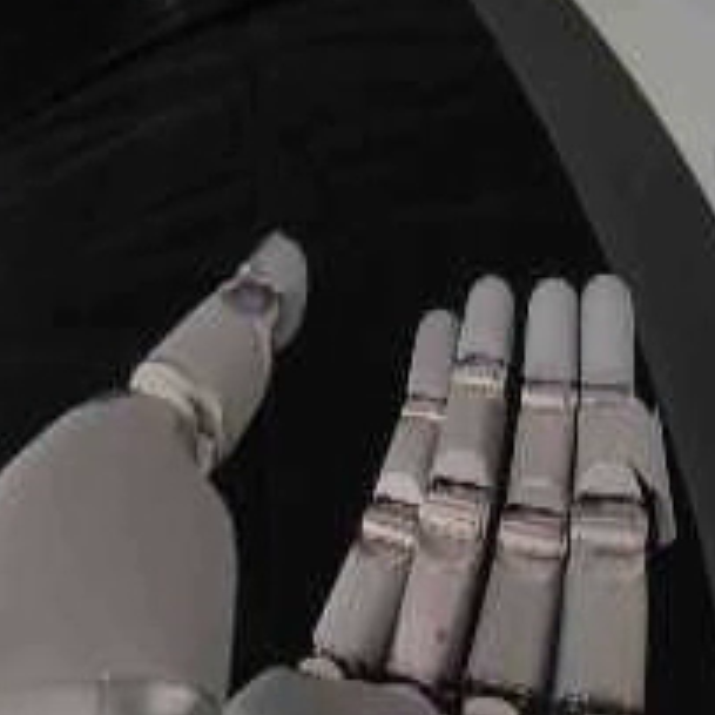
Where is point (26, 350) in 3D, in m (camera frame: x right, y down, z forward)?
(-0.765, -0.024, 0.953)

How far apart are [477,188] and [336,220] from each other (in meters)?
0.286

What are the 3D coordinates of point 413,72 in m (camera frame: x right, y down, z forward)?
(0.149, -0.559, 1.120)

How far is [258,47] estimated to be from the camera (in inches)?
50.33

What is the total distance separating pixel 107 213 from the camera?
1.094m

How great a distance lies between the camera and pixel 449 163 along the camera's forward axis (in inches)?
38.42

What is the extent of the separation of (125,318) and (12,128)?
1.113m

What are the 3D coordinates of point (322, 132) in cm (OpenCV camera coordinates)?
(-7.3, -41.7, 107.6)

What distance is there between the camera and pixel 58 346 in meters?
0.940

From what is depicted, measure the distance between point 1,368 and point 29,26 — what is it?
1.012m

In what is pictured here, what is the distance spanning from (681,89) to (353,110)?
3.067 feet

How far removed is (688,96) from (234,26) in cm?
144.7

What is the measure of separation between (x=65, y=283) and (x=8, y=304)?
195mm

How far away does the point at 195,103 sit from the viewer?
1217mm

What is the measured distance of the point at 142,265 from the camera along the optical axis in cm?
99.3

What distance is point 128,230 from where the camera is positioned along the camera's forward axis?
3.440ft

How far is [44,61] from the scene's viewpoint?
1.359 metres

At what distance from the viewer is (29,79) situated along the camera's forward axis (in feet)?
4.534
